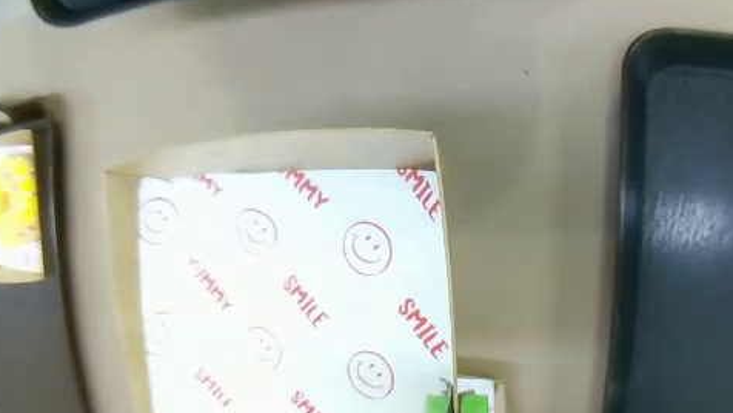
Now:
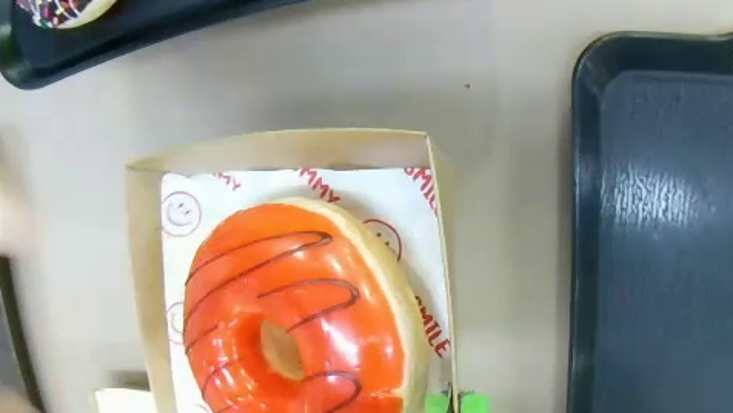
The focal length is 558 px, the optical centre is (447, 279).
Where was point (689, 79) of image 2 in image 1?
[725, 79]
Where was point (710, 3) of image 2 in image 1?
out of view
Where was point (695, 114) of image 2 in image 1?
[730, 111]
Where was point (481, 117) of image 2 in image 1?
[534, 106]
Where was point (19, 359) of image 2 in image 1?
[65, 321]
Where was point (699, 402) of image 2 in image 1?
[728, 388]
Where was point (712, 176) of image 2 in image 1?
out of view
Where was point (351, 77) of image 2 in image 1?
[415, 64]
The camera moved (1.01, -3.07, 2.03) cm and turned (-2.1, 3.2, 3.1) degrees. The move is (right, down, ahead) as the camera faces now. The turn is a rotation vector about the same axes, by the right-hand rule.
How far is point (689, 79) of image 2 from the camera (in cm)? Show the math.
Same point in image 1: (725, 79)
Lens distortion: too large to triangulate
Estimated depth: about 29.7 cm
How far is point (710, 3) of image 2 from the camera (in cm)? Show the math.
Same point in image 1: out of view, so can't triangulate
Estimated depth: about 28.6 cm
